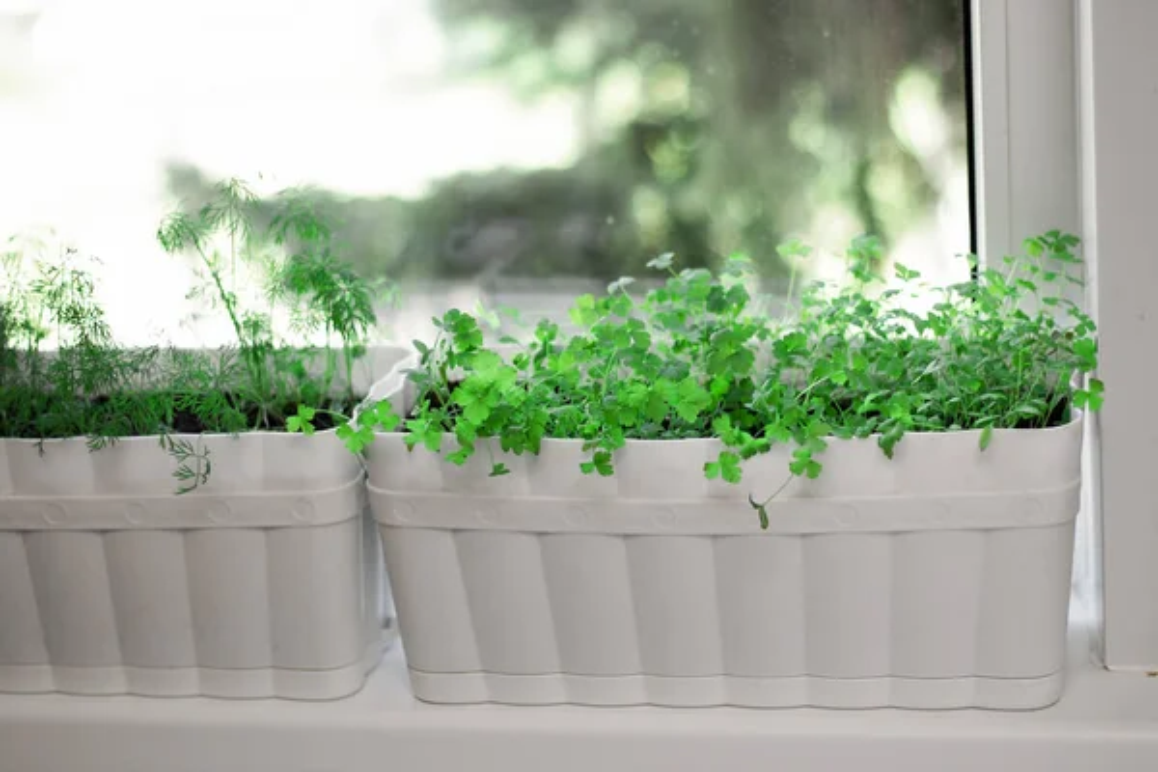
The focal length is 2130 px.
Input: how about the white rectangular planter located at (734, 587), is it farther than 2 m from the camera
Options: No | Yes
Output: No
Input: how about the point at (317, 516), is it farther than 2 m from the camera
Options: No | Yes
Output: No
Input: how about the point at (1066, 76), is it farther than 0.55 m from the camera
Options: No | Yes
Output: Yes
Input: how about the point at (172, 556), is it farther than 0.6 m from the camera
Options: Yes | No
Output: Yes
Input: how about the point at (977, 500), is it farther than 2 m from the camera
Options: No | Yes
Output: No
